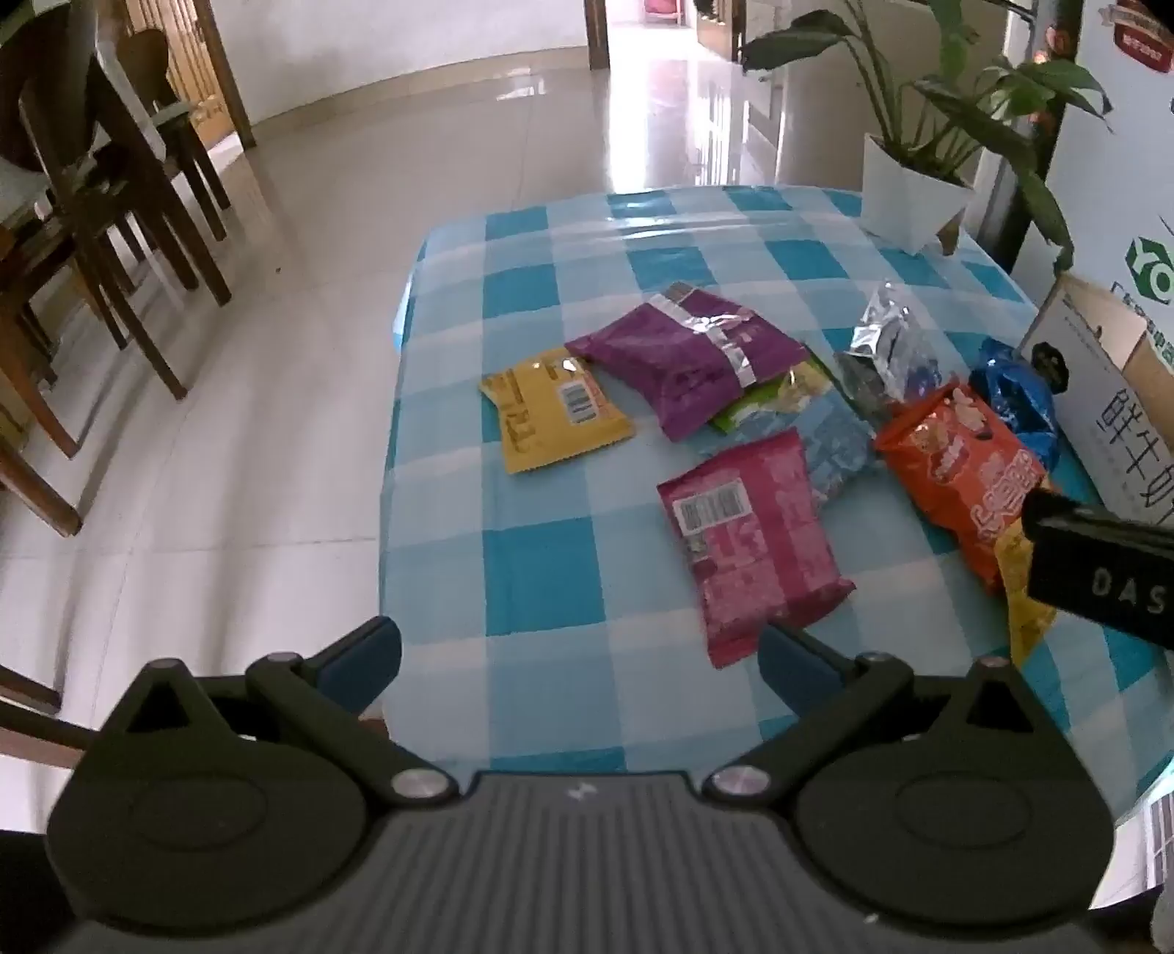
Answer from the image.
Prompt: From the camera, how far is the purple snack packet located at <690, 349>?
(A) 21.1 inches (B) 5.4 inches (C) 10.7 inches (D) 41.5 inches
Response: C

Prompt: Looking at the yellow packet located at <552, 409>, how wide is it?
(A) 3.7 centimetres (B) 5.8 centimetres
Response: B

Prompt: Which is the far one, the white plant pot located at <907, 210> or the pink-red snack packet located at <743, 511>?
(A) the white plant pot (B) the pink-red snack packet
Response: A

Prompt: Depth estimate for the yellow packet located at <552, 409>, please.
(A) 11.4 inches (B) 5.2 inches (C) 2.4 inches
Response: A

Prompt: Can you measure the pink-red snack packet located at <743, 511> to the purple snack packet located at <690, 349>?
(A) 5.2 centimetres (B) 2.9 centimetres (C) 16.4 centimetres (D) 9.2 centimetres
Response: D

